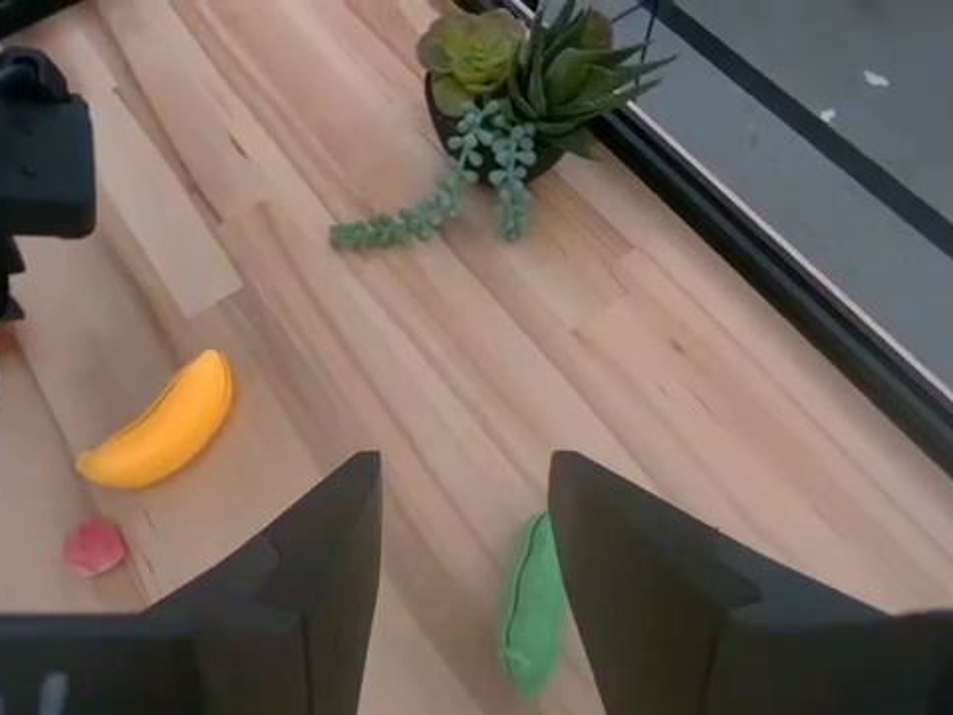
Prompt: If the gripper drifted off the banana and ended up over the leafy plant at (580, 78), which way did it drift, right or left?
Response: right

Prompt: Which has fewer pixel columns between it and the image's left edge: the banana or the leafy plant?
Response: the banana

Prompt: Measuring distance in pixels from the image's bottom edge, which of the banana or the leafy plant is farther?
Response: the leafy plant

